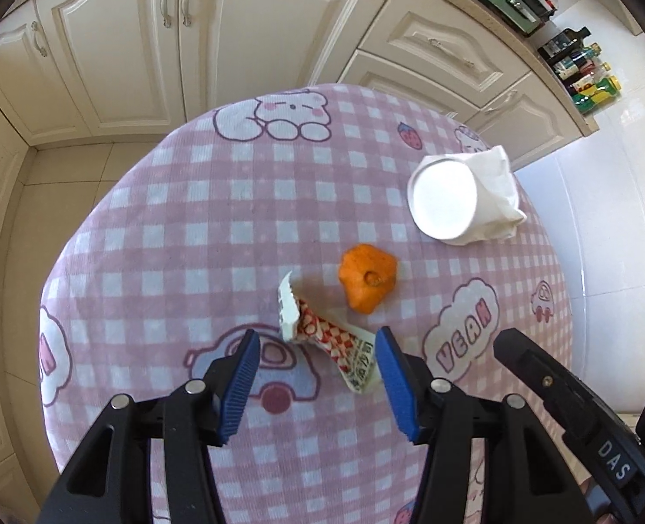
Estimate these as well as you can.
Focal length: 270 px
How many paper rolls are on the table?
There is one paper roll on the table.
For this image, determine the depth of the spot at (301, 94).
165 mm
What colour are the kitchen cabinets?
Cream
Give the depth of the pink checked tablecloth @ (236, 220) relative to the camera.
134 mm
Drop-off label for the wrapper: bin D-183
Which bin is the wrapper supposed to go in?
Bin D-183
Need depth of the spot at (194, 166) from the camera.
131 mm
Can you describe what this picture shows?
A gripper with blue-padded jaws reaches over a round table with a checked cloth, holding a torn wrapper, a small orange object and a white paper roll, in a kitchen with cream cabinets.
